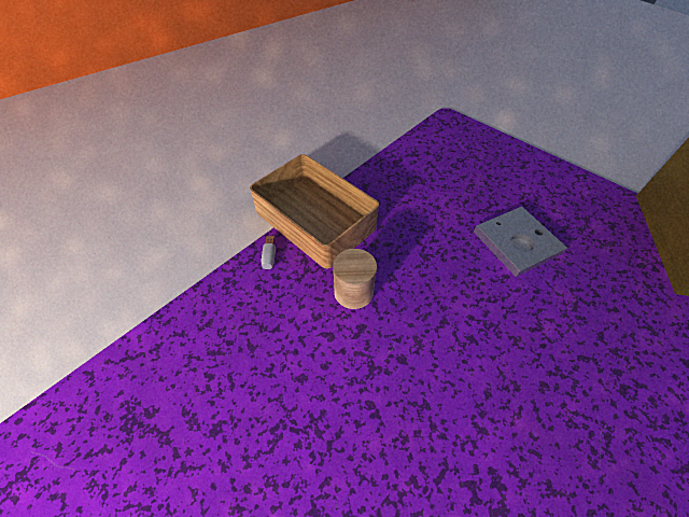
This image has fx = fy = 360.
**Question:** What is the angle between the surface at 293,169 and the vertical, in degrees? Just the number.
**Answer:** 0

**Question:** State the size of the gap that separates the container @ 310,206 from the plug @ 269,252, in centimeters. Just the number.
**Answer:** 1.2

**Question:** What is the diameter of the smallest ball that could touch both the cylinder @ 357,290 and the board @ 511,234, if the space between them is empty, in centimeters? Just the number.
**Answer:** 13.4

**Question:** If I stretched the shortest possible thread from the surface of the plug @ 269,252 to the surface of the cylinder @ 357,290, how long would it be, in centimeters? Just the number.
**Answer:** 6.7

